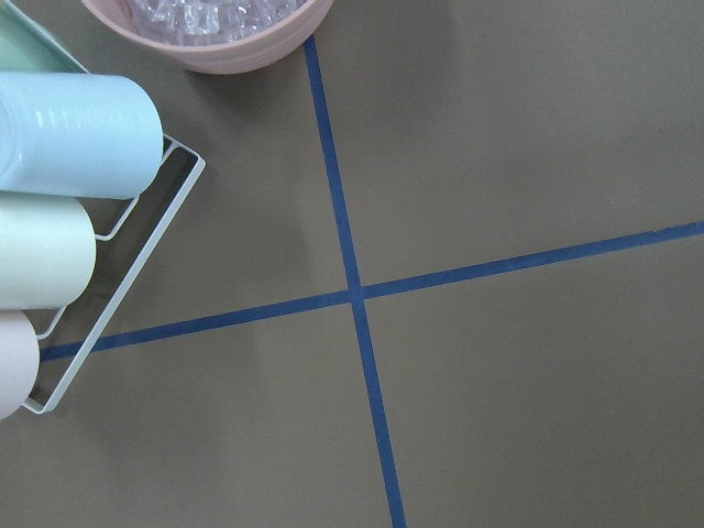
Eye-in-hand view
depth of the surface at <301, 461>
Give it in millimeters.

379 millimeters.

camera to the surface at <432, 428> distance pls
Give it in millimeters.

379 millimeters.

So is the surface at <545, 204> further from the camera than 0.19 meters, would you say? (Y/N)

Y.

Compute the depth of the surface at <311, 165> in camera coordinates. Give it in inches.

15.9 inches.

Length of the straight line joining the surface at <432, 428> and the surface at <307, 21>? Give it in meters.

0.298 meters.

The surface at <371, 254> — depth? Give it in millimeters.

395 millimeters.

